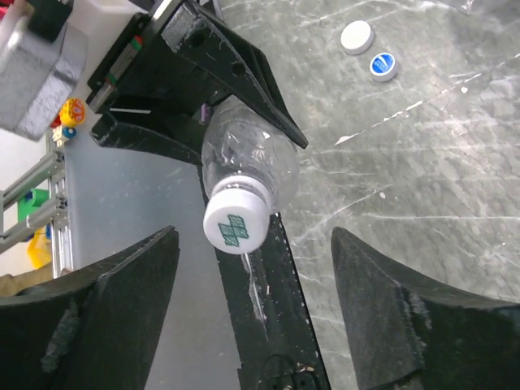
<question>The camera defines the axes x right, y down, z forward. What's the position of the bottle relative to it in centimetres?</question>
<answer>[-0.9, -1.9, 17.3]</answer>
